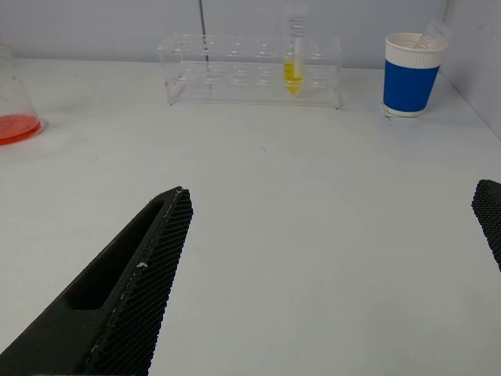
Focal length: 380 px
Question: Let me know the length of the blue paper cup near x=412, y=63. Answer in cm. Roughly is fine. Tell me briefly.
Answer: Approximately 11 centimetres.

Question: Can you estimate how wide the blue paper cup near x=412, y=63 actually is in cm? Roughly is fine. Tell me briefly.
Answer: About 6 centimetres.

